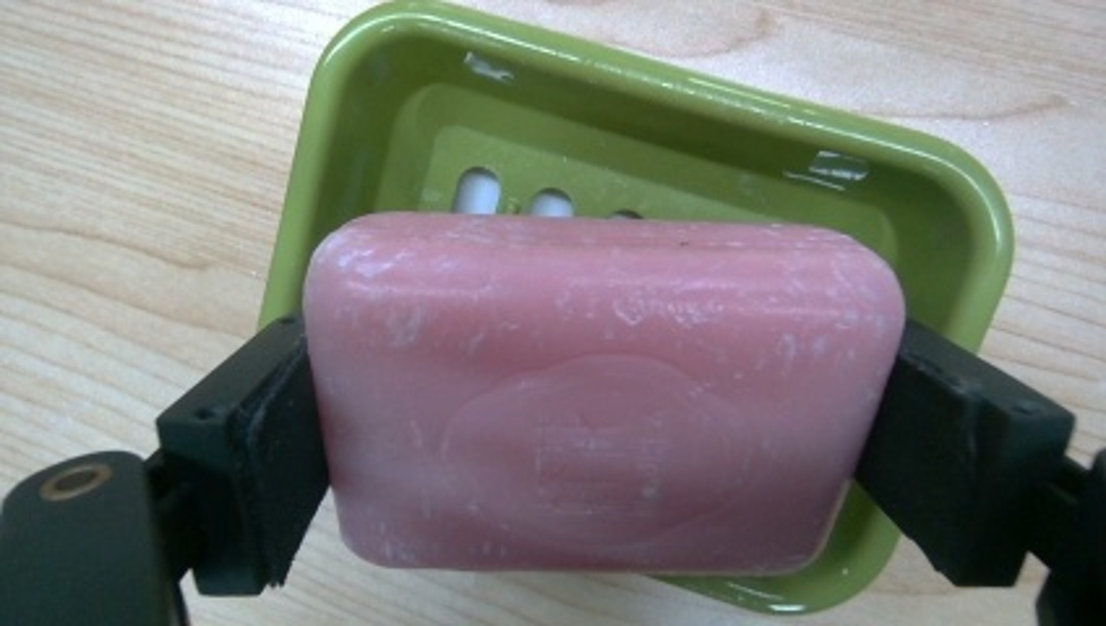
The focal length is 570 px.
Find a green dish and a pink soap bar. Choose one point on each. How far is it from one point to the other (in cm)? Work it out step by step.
Green dish: at (455, 89), depth ≈ 12.2 cm
Pink soap bar: at (601, 382), depth ≈ 6.9 cm
Difference in the image plane ≈ 6.2 cm
Depth difference = 12.2 − 6.9 = 5.3 cm
Total distance = √(difference in the image plane² + depth difference²) = √(6.2² + 5.3²) = 8.2 cm
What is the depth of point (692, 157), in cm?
11.2
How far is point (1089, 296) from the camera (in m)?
0.125
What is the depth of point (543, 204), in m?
0.126
